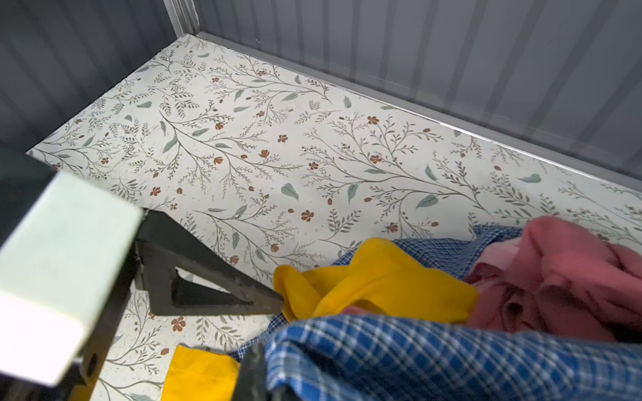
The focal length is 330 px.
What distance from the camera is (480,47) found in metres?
0.464

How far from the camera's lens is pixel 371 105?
1.808ft

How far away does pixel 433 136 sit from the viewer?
1.675ft

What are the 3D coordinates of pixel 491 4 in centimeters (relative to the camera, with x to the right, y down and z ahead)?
(20.3, -22.5, 42.1)

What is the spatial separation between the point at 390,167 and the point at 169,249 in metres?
0.381

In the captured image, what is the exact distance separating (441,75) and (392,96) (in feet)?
0.301

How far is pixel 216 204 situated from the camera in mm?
455

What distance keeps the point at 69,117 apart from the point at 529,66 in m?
0.787

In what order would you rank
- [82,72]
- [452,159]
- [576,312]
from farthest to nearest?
[82,72], [452,159], [576,312]

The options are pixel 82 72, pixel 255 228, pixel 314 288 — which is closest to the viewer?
pixel 314 288

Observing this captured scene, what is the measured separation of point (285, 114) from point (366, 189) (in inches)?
7.55

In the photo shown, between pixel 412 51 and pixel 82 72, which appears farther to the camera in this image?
pixel 82 72

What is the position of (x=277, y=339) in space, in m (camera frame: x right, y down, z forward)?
(-0.013, 0.035, 0.092)

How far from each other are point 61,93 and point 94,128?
114 mm

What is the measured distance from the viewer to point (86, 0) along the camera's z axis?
53.5cm

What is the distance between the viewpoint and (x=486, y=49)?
462 millimetres

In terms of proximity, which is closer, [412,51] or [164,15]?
[412,51]

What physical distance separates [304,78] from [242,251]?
33.2 centimetres

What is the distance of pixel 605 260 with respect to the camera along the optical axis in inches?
9.01

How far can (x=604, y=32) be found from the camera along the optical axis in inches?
15.42

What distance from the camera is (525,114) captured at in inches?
19.72

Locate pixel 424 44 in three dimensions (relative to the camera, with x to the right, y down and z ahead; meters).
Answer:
(0.148, -0.217, 0.499)

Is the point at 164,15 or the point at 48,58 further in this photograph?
the point at 164,15
